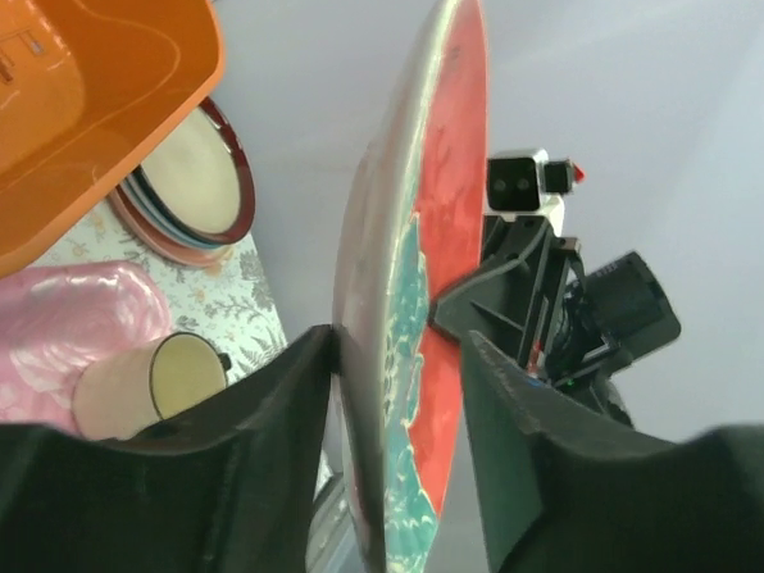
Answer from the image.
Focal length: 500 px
The cream mug left of the hand? Answer: Yes.
Which 3D move takes the cream mug @ column 144, row 385 to the pinkish plate @ column 67, row 317, stated as camera left/right, up/down and forward/back distances? Give it in centimetres. Use signs: + is left and down and forward. Answer: (7.2, -4.8, 2.2)
